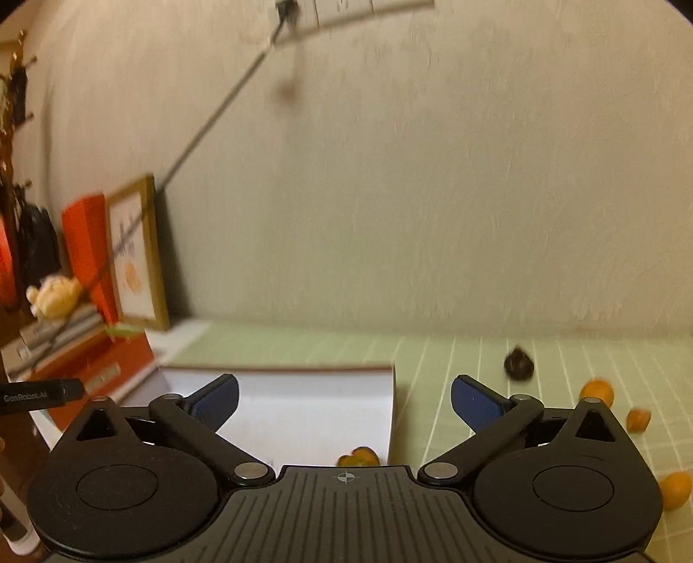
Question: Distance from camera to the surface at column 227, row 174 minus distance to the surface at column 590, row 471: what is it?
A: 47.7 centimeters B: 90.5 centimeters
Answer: A

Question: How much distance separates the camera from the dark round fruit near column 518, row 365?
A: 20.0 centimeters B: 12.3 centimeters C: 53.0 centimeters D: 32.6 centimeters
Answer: D

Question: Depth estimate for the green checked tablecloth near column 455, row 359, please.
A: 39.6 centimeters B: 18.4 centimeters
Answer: A

